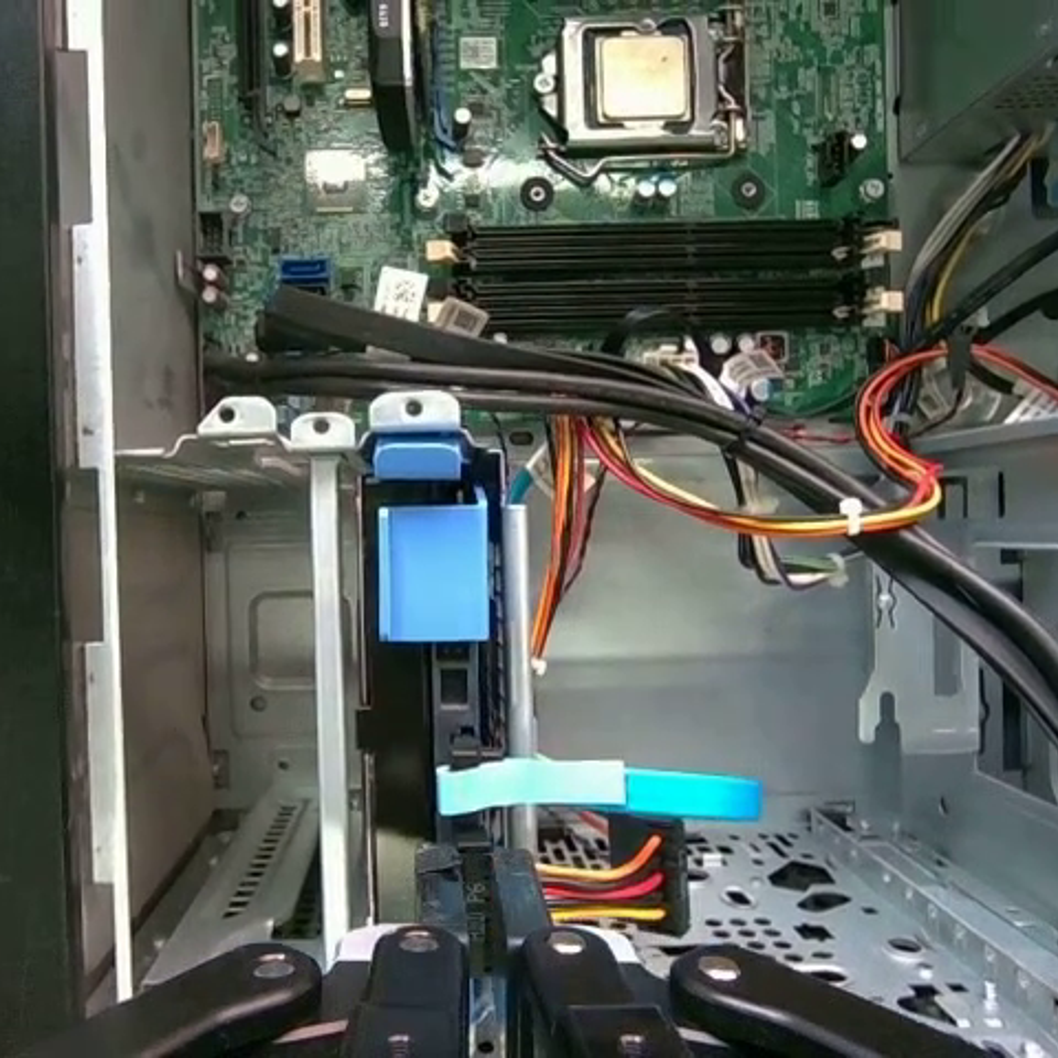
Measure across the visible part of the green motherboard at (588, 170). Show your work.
Actual size: about 24.5 cm
Edges: (196, 176), (886, 166)
Size in pixels = sqrt((886 - 196)^2 + (176 - 166)^2) = 690 px
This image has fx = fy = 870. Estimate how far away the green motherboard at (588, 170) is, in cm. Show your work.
Depth = focal length * actual size / size in pixels = 870 * 24.5 / 690 = 30.9 cm
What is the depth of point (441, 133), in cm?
30.3
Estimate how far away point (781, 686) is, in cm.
32.5
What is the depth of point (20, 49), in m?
0.152
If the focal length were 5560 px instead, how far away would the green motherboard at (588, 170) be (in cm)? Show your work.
Depth = focal length * actual size / size in pixels = 5560 * 24.5 / 690 = 197.4 cm
